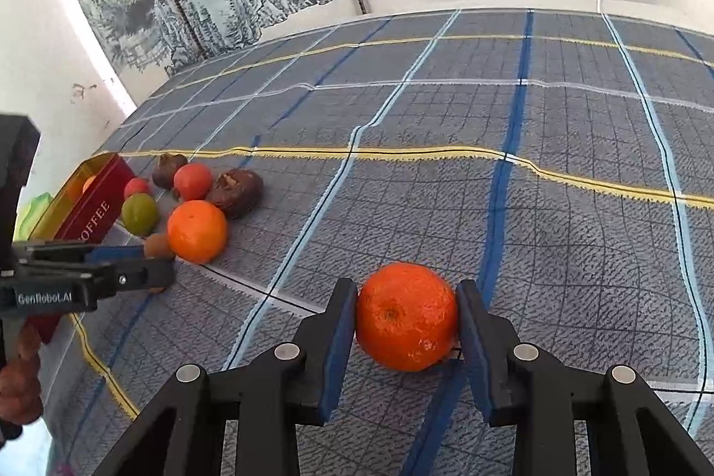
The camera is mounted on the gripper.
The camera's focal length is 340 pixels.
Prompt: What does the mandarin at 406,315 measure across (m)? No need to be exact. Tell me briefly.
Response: Around 0.03 m, I'd say.

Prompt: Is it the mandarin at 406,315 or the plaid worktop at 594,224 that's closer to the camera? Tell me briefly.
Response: It looks like the mandarin is nearer.

